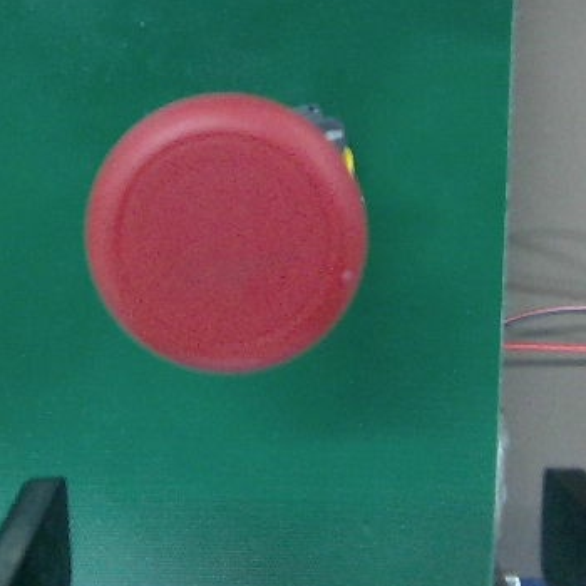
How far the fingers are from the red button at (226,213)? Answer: about 6.5 cm
